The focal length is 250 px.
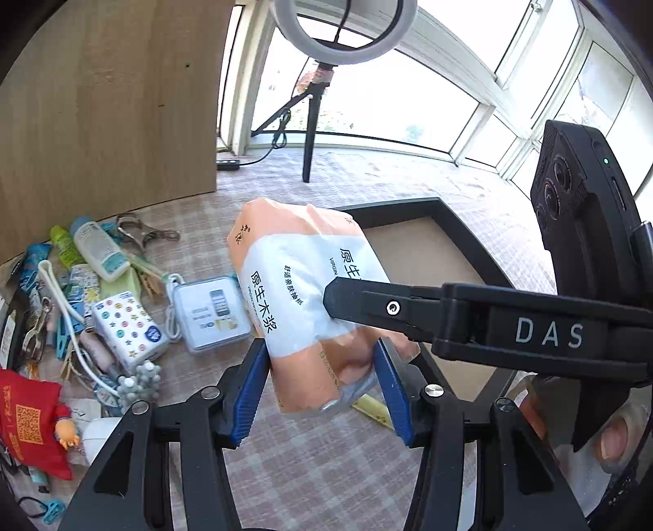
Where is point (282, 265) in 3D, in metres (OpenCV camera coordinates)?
(-0.018, -0.006, 0.114)

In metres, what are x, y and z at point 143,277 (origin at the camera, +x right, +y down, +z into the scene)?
(-0.211, -0.001, 0.239)

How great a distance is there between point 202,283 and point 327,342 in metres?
0.189

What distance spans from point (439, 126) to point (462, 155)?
0.208 m

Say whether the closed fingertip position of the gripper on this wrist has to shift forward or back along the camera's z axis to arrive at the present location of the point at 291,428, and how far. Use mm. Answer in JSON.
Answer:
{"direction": "forward", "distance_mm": 84}

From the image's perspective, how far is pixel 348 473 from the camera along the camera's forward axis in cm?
19.8

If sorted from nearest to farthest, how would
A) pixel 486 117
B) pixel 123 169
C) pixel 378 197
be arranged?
pixel 123 169 < pixel 378 197 < pixel 486 117

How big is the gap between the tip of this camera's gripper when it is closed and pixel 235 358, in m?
0.149

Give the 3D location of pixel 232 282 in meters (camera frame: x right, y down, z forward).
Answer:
(-0.098, 0.006, 0.261)

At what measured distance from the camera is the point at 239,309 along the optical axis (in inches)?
9.78

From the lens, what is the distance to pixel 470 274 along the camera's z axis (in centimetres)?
44.1

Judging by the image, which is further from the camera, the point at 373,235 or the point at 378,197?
the point at 378,197

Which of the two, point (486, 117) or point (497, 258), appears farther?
point (486, 117)

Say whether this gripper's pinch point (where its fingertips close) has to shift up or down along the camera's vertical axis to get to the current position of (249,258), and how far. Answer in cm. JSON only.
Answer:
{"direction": "up", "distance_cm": 4.4}

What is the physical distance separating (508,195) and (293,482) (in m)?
1.561

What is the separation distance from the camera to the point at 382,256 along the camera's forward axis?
0.386 meters

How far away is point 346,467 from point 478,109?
1111 mm

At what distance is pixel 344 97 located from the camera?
0.489m

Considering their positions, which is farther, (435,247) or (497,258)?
(497,258)

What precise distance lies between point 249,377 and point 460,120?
102.4 centimetres

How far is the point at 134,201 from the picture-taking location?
0.304 meters

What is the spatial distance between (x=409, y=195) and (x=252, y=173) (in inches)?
14.48

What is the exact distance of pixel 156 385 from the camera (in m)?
0.192

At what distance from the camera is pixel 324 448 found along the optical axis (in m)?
0.210

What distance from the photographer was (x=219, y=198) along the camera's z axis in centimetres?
36.6

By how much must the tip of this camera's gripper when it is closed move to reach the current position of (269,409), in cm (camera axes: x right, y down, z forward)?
(-5.2, 9.5, 8.9)

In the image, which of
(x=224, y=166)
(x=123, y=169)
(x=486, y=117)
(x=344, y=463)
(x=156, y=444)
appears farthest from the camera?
(x=486, y=117)
